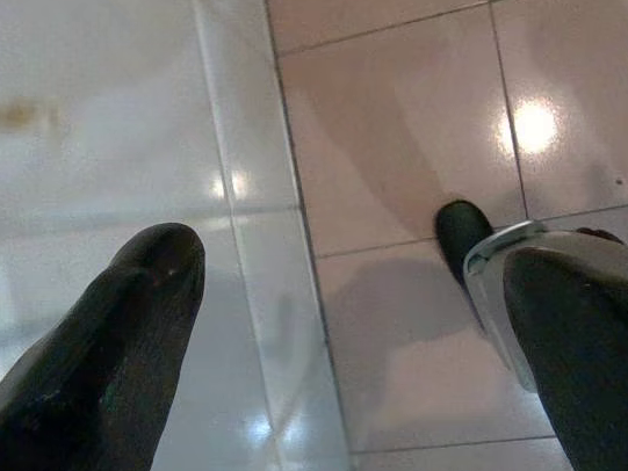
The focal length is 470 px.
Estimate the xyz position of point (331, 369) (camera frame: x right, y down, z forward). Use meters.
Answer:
(0.025, 0.187, 0.667)

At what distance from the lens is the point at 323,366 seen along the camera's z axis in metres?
0.63

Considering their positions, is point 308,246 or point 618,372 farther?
point 308,246

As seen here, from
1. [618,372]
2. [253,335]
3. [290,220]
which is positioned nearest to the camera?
[618,372]

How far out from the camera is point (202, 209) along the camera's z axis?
341 millimetres

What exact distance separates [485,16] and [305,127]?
265 millimetres

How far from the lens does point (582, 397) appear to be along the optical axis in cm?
7.6

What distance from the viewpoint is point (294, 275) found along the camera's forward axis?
54.7 cm

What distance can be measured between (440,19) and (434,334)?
410 millimetres

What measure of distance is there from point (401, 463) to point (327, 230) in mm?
342

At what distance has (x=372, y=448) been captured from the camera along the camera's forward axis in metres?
0.67

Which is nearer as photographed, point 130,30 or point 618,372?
point 618,372

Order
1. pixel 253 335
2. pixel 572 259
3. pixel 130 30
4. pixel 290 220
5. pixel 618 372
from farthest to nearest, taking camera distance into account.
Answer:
pixel 290 220, pixel 253 335, pixel 130 30, pixel 572 259, pixel 618 372

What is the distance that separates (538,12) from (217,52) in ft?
1.33

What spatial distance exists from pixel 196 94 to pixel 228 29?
0.13 metres

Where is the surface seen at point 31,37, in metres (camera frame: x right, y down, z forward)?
(-0.122, -0.086, 0.205)

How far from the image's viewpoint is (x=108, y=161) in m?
0.24

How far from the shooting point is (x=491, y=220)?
1.989 feet

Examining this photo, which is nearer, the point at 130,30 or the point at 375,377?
the point at 130,30

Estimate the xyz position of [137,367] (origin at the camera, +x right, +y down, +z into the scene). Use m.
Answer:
(-0.025, 0.019, 0.069)

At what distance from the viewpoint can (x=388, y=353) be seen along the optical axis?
25.67 inches

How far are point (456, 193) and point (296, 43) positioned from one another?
0.951ft

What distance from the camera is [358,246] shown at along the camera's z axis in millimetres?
643
